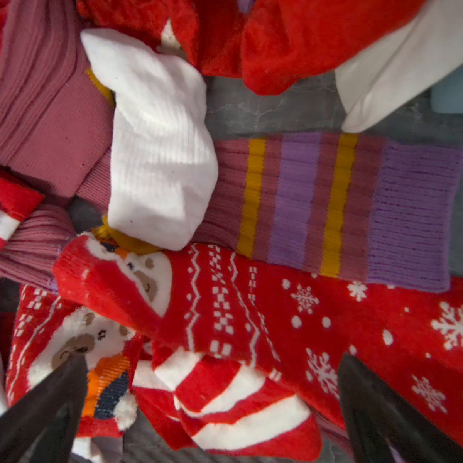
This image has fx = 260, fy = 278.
Q: Need the left-right offset of the white sock at (165, 164) wrt the fingertips. (Unit: metres) Leave out the unit. Count right as positive.
A: -0.027
Q: Lateral offset, tool tip to the red snowflake sock at (278, 319)? (Unit: metres) Leave out the unit. Count right as positive.
A: 0.038
Q: Report the distance the red snowflake sock at (278, 319) lies ahead of the fingertips along the gripper's heading. (Unit: metres) Leave out the unit.
A: 0.047
Q: Tell me the along-axis distance from the gripper's tips to the white sock at (165, 164). (Unit: metres) Leave out the unit.
A: 0.085
Q: How much up-down offset separates the white sock at (165, 164) from the TCP's approach line in the tool frame? (Unit: metres) Leave out the unit. Count up as positive.
A: 0.050
